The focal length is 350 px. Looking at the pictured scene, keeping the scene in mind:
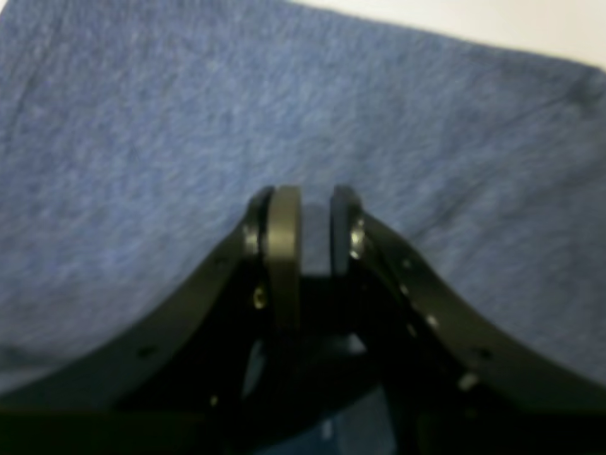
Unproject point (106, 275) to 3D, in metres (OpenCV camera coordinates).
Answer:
(-0.068, 0.017, 0.127)

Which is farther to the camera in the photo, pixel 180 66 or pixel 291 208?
pixel 180 66

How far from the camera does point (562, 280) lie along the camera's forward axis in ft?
0.427

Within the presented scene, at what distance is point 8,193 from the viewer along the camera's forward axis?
0.132 meters

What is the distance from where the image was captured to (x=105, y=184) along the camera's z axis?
13.4 centimetres

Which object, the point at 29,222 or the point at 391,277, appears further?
the point at 29,222

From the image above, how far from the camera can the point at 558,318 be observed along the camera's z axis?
5.03 inches

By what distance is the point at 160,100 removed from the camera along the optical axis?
5.59 inches

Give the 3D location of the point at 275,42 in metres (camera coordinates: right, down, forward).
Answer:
(-0.011, -0.079, 0.149)

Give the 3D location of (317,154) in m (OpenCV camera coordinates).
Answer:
(0.006, -0.029, 0.140)

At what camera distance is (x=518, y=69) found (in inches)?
5.94

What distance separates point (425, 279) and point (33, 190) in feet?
0.455

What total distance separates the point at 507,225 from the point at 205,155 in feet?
0.406

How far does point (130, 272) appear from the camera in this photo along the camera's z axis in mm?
128

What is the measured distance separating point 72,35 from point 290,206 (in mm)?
125

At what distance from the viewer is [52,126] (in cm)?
13.9

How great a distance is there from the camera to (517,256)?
0.132 m

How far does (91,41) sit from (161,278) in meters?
0.101

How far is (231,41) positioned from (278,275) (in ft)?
0.360

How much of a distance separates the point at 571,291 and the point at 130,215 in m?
0.173

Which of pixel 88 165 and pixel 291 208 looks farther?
pixel 88 165
